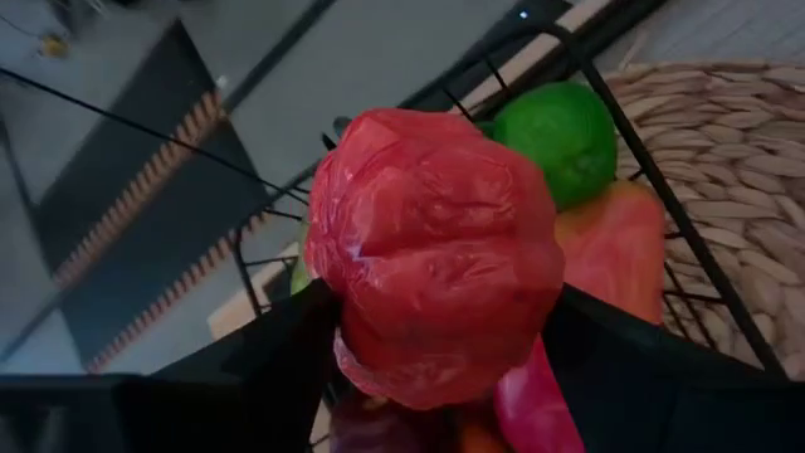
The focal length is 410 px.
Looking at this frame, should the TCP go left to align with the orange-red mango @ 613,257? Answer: no
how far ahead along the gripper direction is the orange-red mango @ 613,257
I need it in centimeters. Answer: 4.4 centimeters
